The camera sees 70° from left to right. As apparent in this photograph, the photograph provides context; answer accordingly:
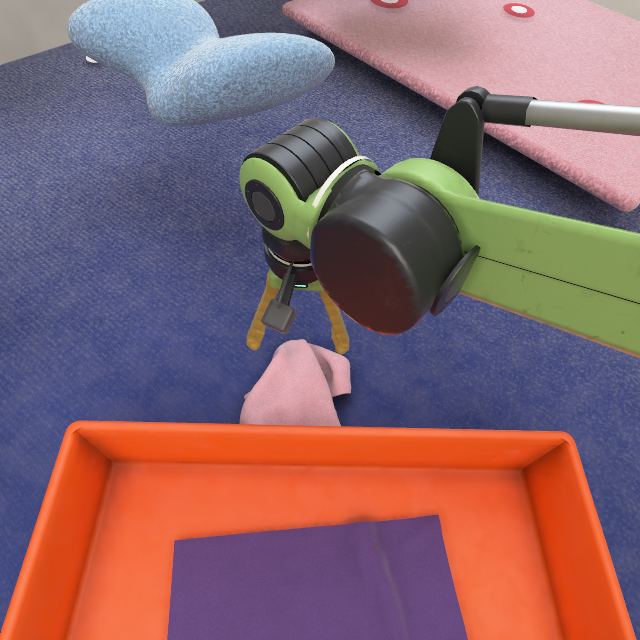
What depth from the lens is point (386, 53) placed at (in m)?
1.126

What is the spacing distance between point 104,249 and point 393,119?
30.12 inches

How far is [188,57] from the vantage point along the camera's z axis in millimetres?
729

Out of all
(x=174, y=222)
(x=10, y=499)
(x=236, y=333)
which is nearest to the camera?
(x=10, y=499)

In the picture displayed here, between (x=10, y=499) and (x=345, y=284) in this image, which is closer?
(x=345, y=284)

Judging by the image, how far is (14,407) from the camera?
68.8 centimetres

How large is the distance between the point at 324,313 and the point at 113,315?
1.211 ft

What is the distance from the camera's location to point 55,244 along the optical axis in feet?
2.849

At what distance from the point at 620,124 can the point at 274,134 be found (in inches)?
37.35

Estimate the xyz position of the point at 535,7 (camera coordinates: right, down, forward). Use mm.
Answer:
(629, -912, 1318)

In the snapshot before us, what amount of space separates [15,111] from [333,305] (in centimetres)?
106.9

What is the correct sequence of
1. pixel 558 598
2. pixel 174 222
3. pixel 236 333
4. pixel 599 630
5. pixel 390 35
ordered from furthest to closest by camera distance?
pixel 390 35
pixel 174 222
pixel 236 333
pixel 558 598
pixel 599 630

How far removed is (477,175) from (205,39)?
0.657 meters

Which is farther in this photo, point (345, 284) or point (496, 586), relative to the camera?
point (496, 586)

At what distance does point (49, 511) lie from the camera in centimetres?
48.6

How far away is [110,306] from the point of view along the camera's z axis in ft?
2.616

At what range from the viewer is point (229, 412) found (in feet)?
2.301

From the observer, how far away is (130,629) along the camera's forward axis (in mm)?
537

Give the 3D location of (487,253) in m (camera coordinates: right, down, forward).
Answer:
(0.111, -0.044, 0.300)

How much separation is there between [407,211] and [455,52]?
3.601 ft

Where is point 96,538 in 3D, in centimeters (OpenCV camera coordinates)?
(-29.1, 28.4, 58.7)

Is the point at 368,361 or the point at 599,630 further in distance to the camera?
the point at 368,361

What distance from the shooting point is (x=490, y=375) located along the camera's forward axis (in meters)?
0.761
